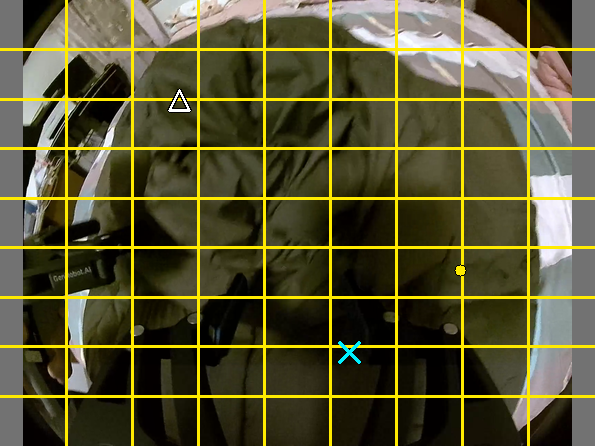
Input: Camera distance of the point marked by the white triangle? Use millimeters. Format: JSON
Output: {"answer_mm": 108}
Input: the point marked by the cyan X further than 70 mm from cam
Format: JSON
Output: {"answer": true}
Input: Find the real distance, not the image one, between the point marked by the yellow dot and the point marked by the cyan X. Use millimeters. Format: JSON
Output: {"answer_mm": 109}
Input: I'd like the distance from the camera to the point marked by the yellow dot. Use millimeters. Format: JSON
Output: {"answer_mm": 127}
